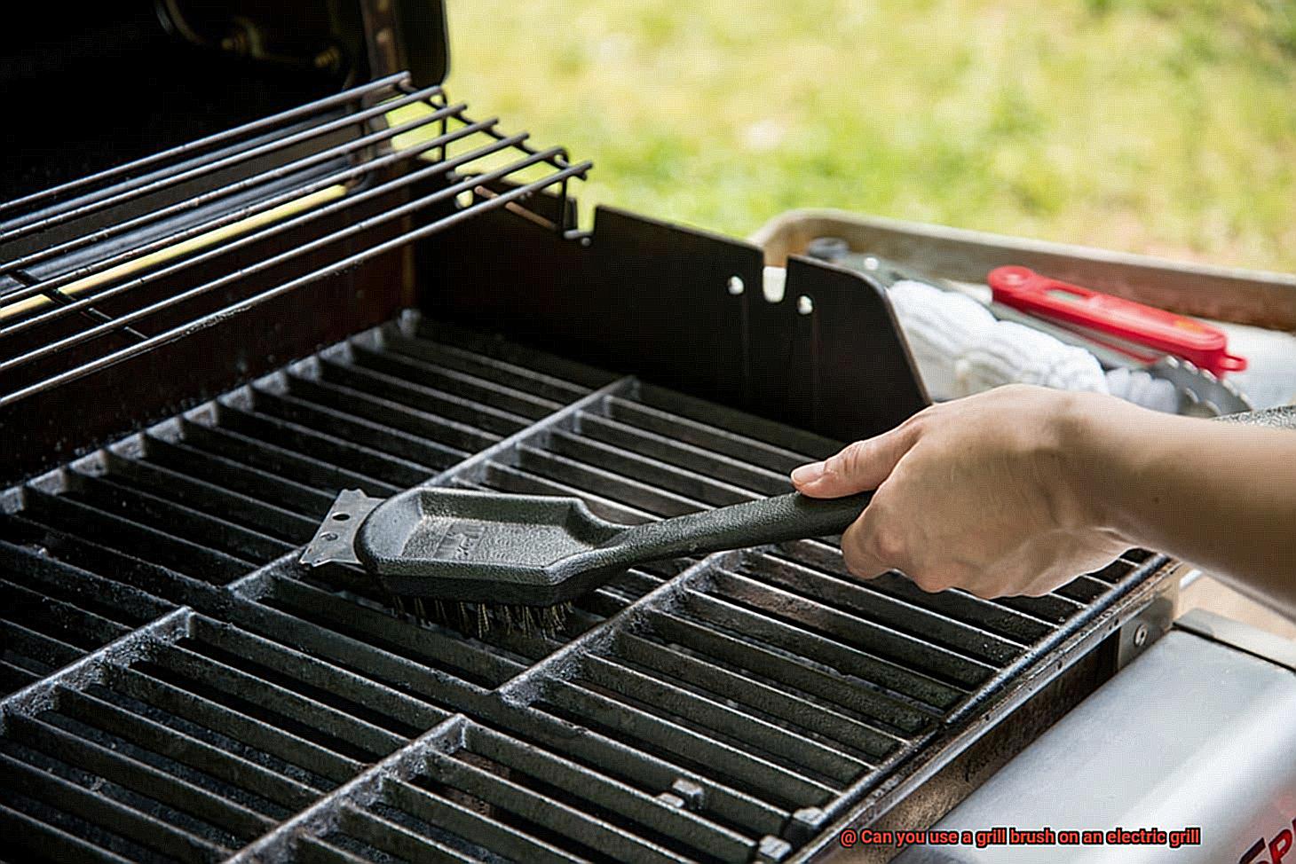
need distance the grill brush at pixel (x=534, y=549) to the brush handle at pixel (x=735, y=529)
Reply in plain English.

Close to 0.090 m.

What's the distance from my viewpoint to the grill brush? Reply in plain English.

Estimated at 0.993 m.

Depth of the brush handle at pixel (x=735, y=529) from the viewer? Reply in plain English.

About 0.957 m.

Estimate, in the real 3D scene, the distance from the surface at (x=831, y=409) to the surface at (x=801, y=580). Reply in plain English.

My estimate is 0.135 m.

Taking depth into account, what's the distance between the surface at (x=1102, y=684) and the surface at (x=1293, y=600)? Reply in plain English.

It's about 0.179 m.

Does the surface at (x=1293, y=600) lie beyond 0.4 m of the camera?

Yes.

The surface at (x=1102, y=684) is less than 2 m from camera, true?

Yes.

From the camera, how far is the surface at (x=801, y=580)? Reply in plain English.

1.022 m.

